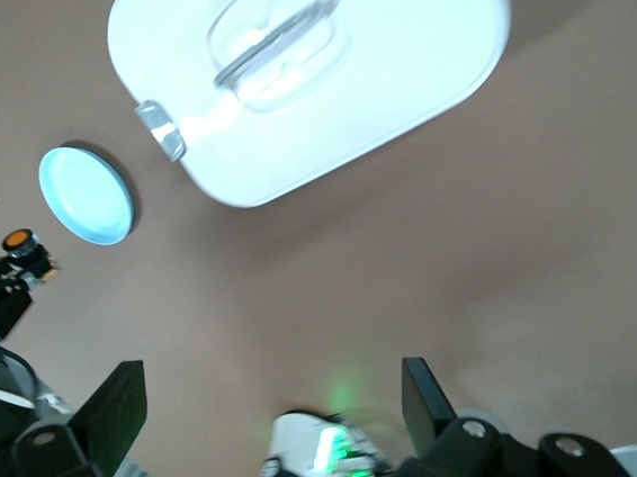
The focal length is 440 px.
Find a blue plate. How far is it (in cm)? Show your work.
Location: (83, 195)
Edges: (46, 153), (127, 234)
Size in the image = √((127 - 46)² + (234 - 153)²) = 115 px
Physical size ≈ 19.0 cm
Depth = focal length · physical size / size in the image = 440 · 19.0 / 115 = 72.7 cm
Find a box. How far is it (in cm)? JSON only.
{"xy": [313, 62], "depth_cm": 36.5}
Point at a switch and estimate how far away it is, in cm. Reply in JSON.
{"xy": [18, 240], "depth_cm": 39.8}
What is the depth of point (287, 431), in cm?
82.0
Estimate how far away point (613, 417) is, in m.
0.621
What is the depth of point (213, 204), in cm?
67.3
